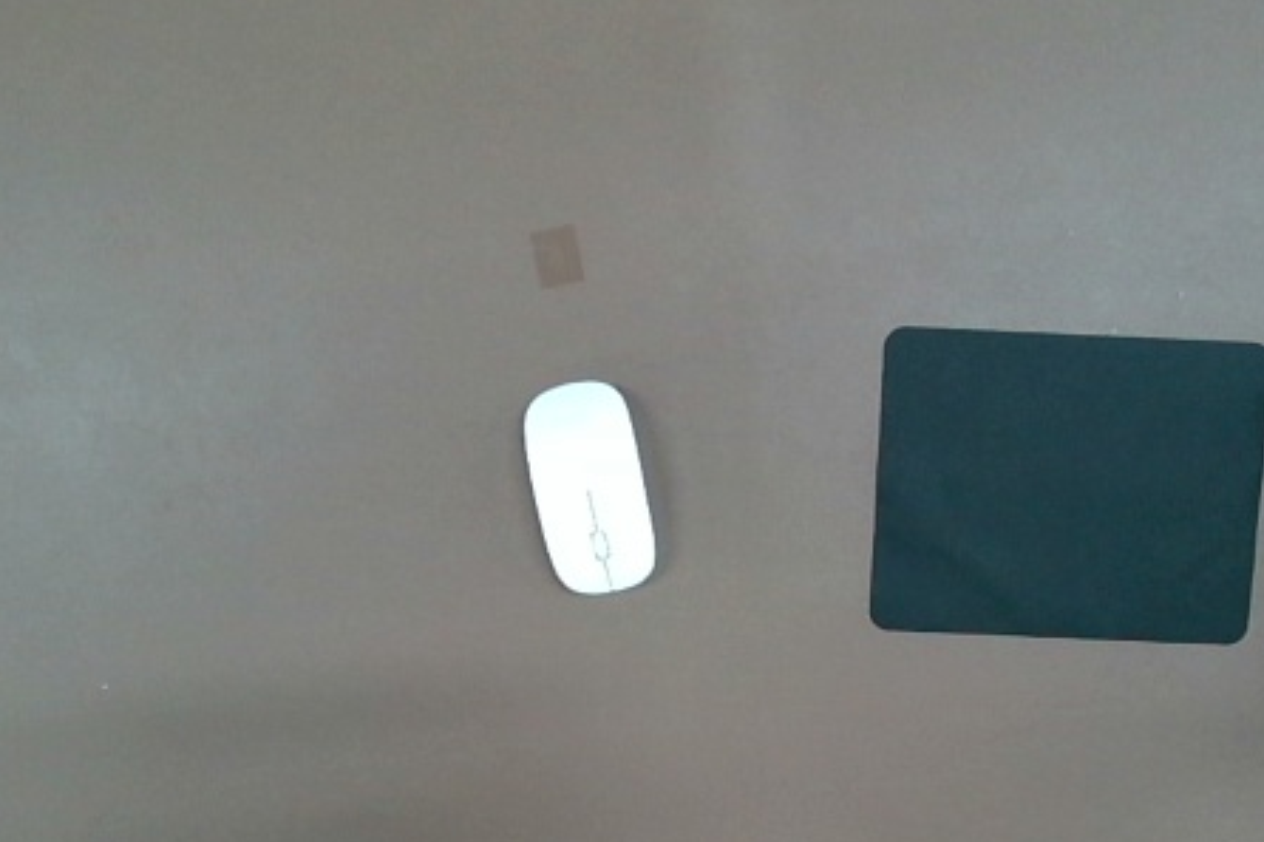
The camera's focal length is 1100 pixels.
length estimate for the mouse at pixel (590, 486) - 4.4 inches
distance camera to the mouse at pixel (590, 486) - 22.9 inches
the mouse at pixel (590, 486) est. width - 2.4 inches
